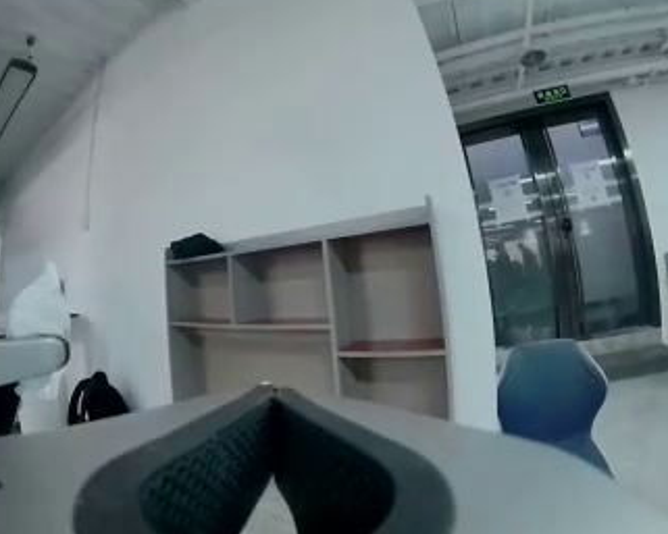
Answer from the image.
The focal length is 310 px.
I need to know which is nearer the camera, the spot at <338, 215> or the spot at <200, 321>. spot at <338, 215>
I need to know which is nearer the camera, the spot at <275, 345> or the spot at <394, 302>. spot at <394, 302>
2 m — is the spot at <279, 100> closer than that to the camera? Yes
